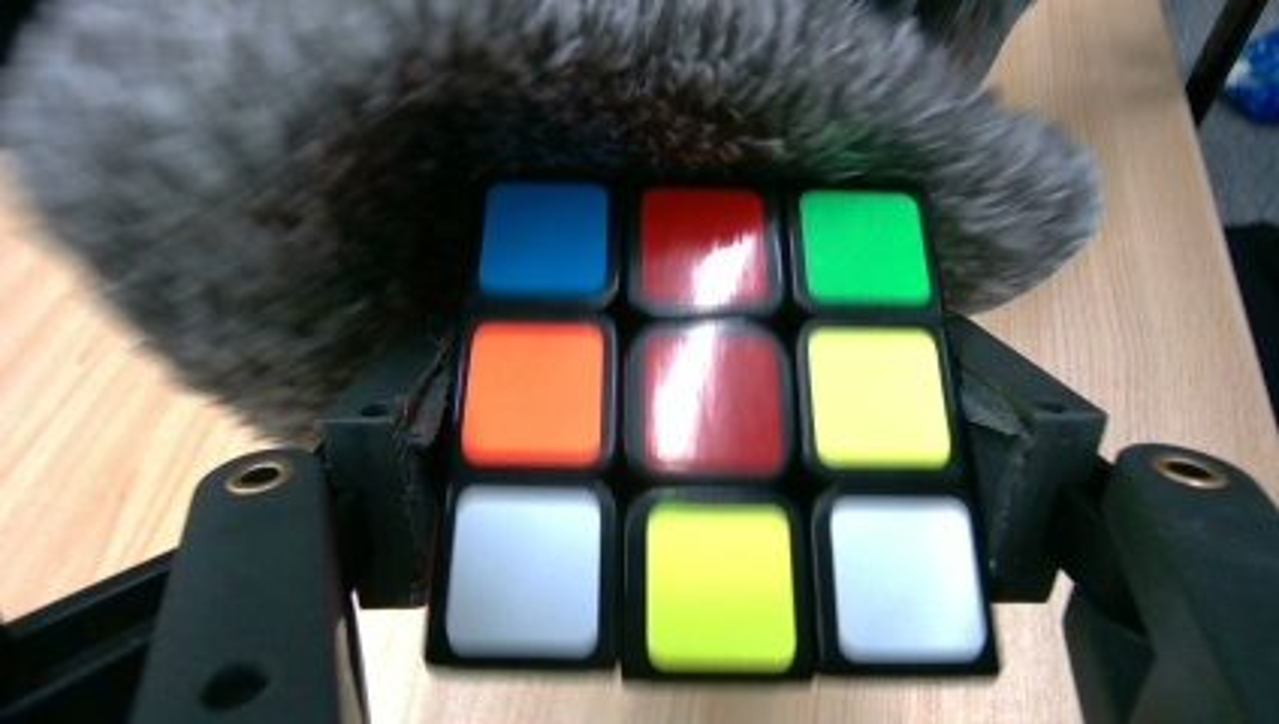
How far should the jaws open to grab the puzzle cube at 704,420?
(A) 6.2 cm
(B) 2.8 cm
A
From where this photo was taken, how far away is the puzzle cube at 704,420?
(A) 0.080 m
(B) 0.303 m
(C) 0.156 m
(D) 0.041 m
A
